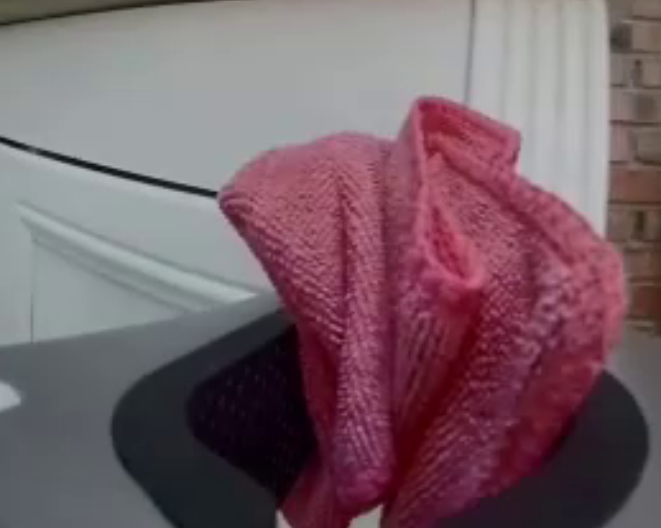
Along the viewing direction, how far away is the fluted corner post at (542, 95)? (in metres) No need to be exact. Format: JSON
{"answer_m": 0.11}
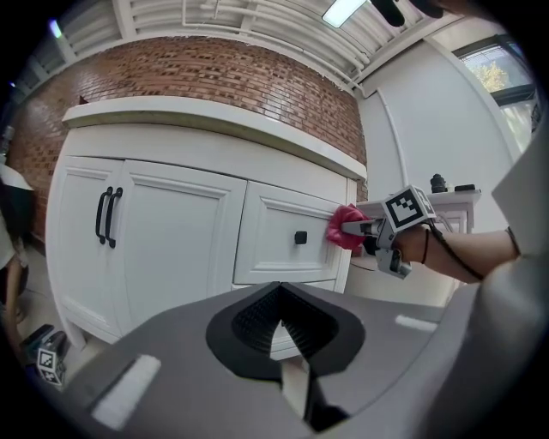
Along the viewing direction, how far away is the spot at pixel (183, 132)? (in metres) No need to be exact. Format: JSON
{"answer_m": 0.22}
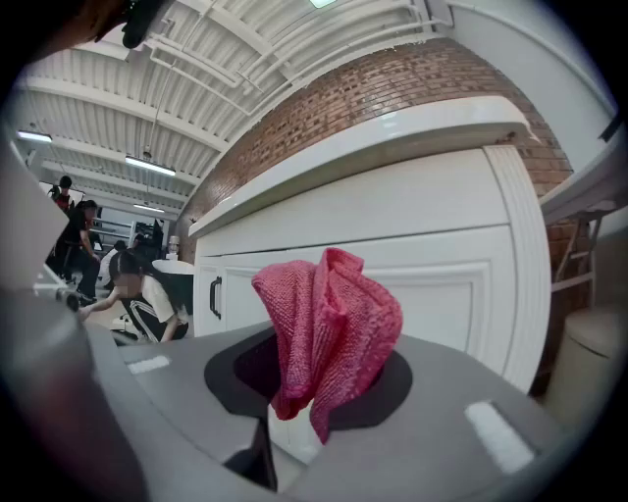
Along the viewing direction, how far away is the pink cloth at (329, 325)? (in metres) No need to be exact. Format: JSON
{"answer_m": 0.06}
